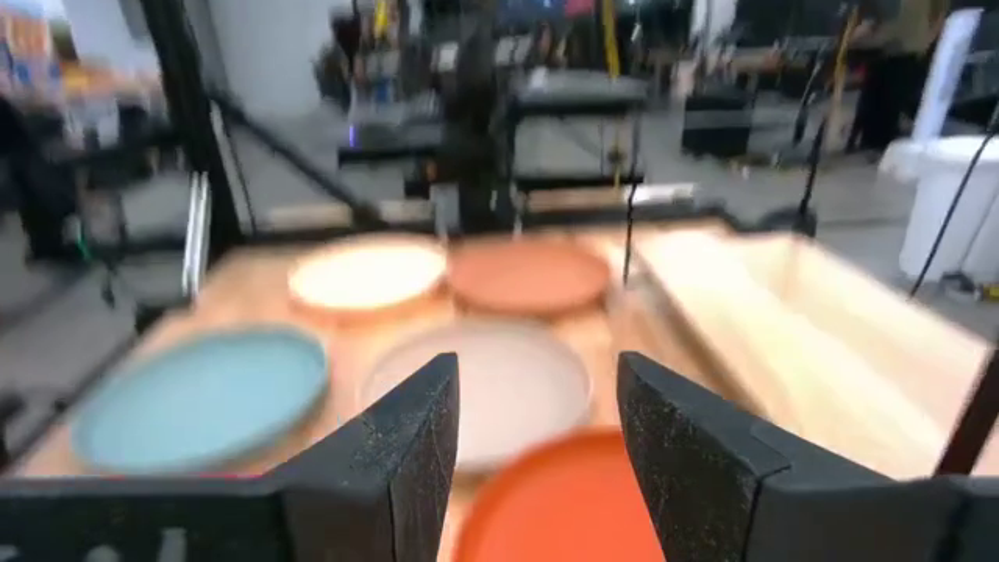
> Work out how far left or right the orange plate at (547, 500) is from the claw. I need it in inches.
0.7in to the right
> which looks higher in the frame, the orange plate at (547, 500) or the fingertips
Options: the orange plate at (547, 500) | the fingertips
the fingertips
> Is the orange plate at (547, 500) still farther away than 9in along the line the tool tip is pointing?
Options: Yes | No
No
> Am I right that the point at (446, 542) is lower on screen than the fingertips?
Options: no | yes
yes
